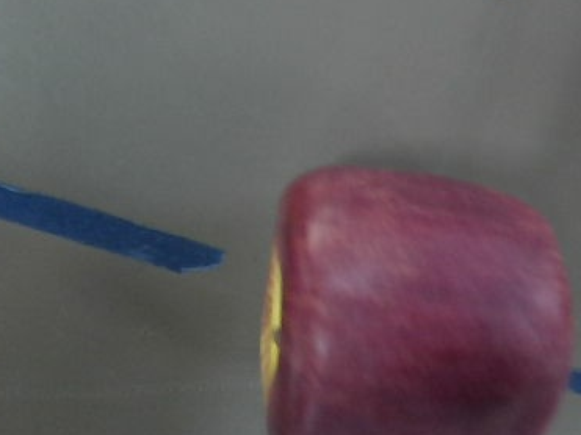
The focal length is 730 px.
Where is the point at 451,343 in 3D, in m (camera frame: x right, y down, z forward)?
(0.035, 0.028, 0.158)

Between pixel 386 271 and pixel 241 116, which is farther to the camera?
pixel 241 116

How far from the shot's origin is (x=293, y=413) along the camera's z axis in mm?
166

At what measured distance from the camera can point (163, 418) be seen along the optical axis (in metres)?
0.215

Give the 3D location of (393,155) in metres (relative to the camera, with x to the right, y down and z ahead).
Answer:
(0.030, -0.018, 0.205)

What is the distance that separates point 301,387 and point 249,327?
0.171 ft

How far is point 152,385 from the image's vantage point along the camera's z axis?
0.213 m

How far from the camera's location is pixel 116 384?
21.3 centimetres

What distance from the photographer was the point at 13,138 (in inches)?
7.89

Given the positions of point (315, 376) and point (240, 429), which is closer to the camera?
point (315, 376)

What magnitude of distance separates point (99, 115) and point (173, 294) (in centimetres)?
5.3

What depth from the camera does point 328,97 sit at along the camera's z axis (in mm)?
202

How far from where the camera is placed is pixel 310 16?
19.9 cm

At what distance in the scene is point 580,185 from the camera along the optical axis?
0.210 metres

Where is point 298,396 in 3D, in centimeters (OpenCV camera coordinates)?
(0.2, 4.0, 16.3)

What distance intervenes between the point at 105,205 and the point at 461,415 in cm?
10.9

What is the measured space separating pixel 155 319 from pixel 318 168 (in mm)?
63

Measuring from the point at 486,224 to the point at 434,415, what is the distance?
0.149 ft

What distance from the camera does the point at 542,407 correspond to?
0.175m

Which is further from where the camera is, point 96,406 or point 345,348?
point 96,406

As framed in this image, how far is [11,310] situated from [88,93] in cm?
6.3
